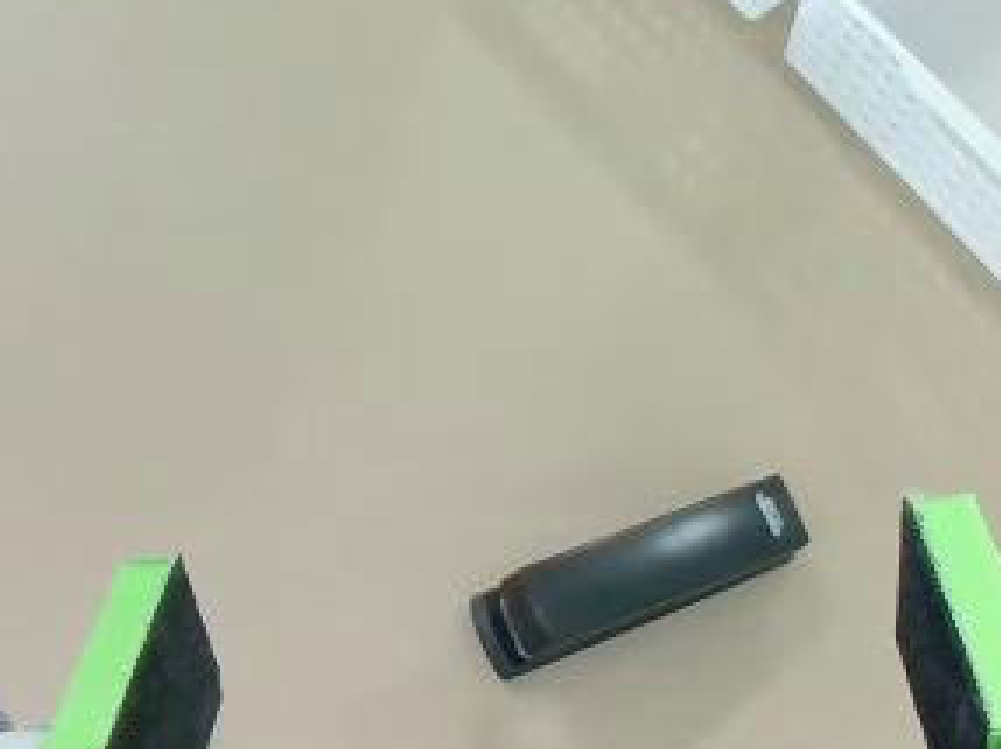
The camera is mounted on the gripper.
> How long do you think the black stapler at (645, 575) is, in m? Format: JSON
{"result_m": 0.118}
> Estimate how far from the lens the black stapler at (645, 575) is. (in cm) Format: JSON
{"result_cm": 41.2}
